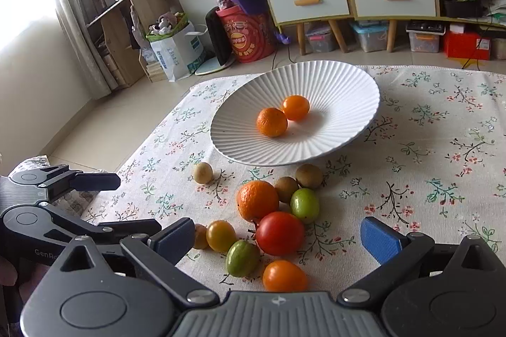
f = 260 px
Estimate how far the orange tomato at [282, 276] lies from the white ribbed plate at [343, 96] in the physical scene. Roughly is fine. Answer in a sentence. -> Going straight from the white ribbed plate at [343, 96] to the orange tomato at [282, 276] covers 9 inches.
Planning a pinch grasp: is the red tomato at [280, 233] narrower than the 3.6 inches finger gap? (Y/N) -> Y
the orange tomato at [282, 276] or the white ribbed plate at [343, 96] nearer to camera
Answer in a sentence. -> The orange tomato at [282, 276] and the white ribbed plate at [343, 96] differ in depth, and the closer of them is the orange tomato.
